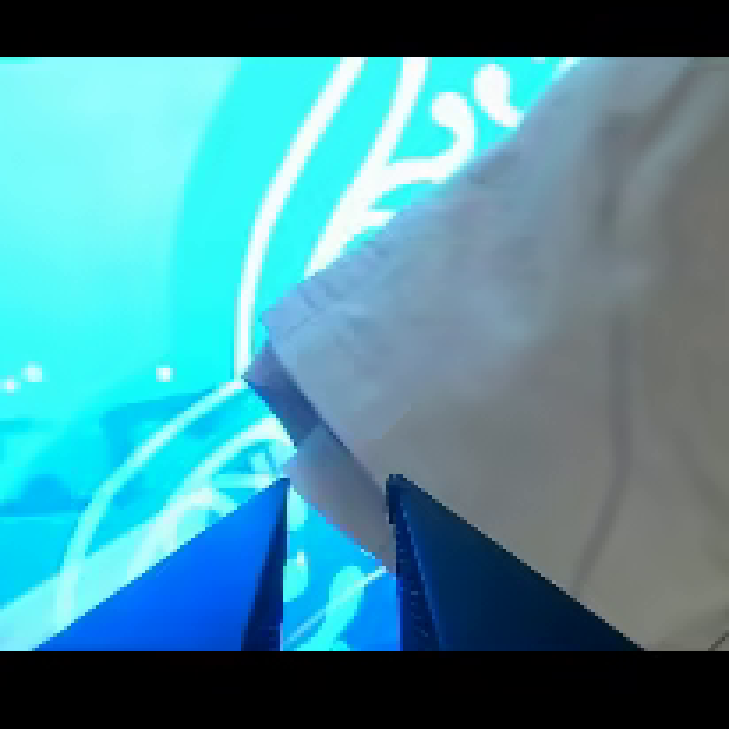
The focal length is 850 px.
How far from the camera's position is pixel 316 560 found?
304 millimetres

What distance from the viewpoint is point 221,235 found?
0.262 m

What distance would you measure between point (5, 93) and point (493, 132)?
0.146 meters

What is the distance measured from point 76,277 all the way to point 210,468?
0.077 meters

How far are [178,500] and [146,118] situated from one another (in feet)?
0.411

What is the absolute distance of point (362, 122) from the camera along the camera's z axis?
0.854 feet

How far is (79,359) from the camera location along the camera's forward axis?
0.266 meters

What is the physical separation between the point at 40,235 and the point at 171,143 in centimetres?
4.8

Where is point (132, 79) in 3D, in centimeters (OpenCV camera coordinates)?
(-6.7, -8.3, 24.4)

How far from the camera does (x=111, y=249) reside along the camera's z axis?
0.257m

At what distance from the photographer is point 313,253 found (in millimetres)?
270

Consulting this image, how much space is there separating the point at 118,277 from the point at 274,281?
0.048 metres

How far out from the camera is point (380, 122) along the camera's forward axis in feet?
0.858

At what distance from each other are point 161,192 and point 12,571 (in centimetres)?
13.9

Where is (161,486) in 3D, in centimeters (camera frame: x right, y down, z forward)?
(-6.9, 4.1, 28.4)

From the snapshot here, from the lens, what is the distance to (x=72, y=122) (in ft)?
0.802

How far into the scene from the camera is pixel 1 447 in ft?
0.885

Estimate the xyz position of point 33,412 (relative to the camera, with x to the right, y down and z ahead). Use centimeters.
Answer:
(-10.6, 1.5, 26.8)
